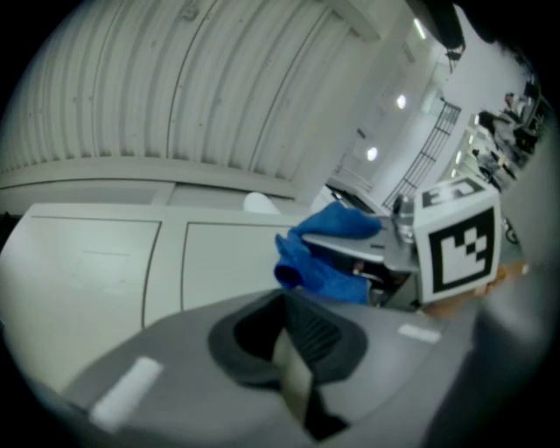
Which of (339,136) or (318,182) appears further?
(318,182)

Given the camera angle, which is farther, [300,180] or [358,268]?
[300,180]

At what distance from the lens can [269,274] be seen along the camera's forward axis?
132mm

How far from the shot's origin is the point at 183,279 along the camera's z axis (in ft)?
0.302

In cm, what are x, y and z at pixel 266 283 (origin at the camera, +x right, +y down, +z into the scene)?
(-1.4, 5.9, 12.3)

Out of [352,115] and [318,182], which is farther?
[318,182]

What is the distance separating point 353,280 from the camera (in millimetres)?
124

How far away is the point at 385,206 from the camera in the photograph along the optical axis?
12.634 ft

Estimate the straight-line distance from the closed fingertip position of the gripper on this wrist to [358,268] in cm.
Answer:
6.9

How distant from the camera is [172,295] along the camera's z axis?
0.079m

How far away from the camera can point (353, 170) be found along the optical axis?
3.917 metres

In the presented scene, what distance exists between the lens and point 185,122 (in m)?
0.684

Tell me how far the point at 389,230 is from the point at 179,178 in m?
1.174

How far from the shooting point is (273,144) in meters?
1.070

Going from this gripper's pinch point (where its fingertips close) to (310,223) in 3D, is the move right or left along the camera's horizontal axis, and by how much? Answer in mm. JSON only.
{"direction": "right", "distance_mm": 30}

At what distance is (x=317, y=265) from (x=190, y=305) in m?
0.125

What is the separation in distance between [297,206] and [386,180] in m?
4.430

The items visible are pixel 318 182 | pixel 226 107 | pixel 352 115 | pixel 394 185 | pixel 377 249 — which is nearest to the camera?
pixel 377 249

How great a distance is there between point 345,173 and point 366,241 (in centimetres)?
446.3

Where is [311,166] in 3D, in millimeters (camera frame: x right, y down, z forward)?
(299, -546, 1178)

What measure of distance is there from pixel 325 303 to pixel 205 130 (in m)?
1.198

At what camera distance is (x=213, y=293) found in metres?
0.096

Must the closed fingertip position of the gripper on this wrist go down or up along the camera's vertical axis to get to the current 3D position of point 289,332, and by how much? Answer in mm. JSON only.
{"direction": "down", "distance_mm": 38}

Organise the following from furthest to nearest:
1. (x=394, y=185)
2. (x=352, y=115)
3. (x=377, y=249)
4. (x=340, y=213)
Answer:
(x=394, y=185), (x=352, y=115), (x=340, y=213), (x=377, y=249)

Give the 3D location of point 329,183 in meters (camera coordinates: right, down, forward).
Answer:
(1.391, -1.159, 3.532)

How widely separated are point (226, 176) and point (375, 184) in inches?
202.44

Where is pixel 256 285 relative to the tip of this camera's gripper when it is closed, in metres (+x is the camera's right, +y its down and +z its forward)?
(-0.030, 0.005, 0.008)
